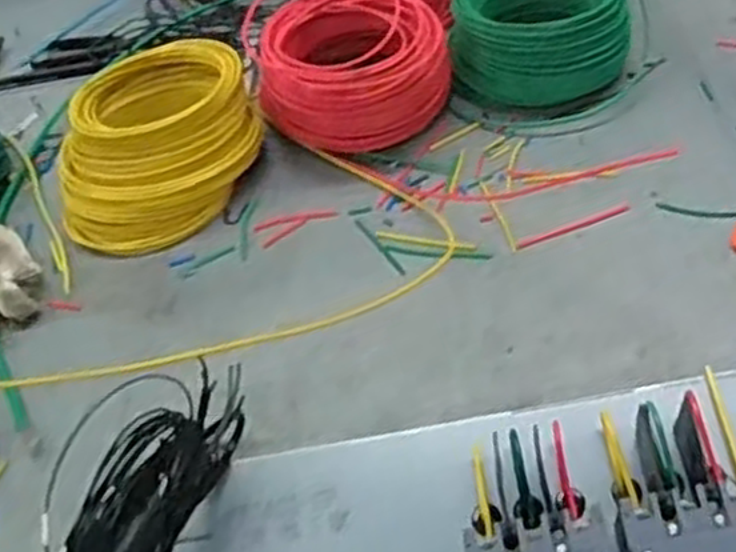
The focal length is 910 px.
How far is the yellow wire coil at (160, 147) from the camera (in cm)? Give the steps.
Edges: (161, 45), (160, 250)
Actual size ≈ 19.5 cm
Apparent size = √((161 − 160)² + (250 − 45)²) = 205 px
Depth = focal length × actual size / apparent size = 910 × 19.5 / 205 = 86.6 cm
